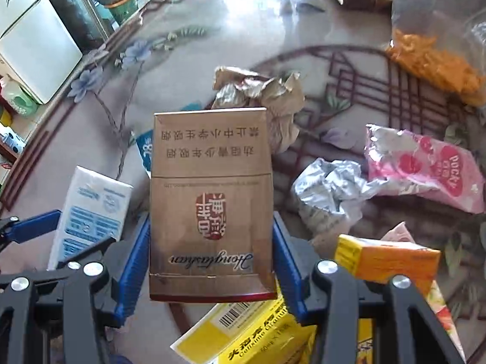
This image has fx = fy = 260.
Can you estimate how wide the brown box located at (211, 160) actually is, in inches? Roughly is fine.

2 inches

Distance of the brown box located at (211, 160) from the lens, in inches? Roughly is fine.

4 inches

